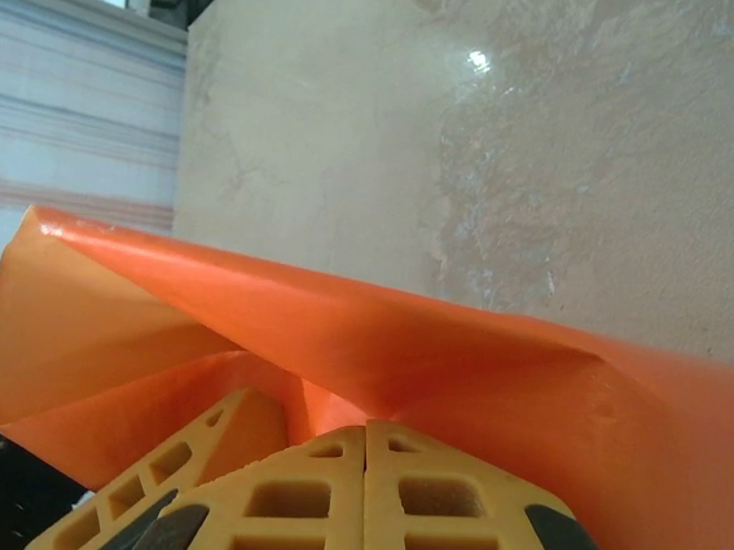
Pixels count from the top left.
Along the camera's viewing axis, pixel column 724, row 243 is 0.19 m out.
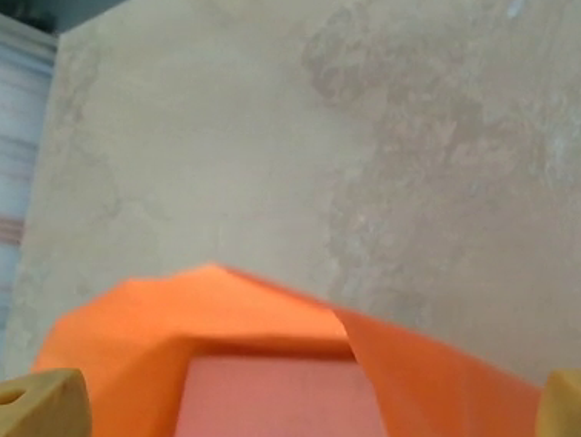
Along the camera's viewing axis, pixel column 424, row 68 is 0.41 m out.
